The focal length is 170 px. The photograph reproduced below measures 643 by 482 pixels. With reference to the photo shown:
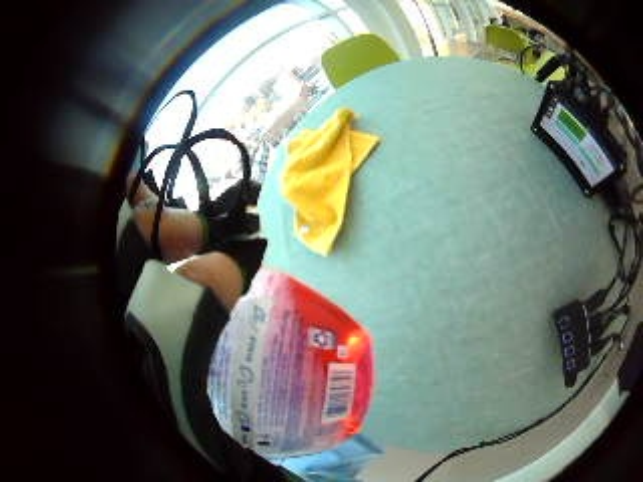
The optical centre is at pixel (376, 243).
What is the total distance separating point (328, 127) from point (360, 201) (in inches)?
7.06

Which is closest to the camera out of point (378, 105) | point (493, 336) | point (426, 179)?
point (493, 336)

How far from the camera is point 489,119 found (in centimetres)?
15.9

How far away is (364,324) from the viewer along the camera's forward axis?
19.9 centimetres

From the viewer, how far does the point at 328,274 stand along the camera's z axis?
23.2cm

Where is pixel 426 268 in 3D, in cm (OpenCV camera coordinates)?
(5.5, 2.8, 17.6)

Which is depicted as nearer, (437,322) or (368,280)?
(437,322)

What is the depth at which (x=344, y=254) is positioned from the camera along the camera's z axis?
0.22 m

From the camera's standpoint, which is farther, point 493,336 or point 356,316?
point 356,316

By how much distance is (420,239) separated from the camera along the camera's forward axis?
0.18m

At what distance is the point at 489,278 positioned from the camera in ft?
0.48

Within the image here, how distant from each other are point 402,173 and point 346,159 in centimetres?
9.4

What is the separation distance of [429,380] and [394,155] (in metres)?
0.30

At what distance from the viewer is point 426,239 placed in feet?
0.59

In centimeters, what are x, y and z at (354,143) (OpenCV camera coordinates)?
(-3.7, -16.4, 23.8)

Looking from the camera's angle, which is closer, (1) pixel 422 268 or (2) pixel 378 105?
(1) pixel 422 268

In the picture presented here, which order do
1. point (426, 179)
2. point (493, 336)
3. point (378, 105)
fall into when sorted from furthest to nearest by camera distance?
point (378, 105), point (426, 179), point (493, 336)

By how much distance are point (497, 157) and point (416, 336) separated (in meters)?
0.24

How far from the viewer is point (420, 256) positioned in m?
0.18

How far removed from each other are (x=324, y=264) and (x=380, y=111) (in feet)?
0.94

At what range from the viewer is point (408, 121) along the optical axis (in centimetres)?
21.2

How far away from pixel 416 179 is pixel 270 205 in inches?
13.46

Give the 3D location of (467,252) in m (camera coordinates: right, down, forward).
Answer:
(0.096, 0.010, 0.160)
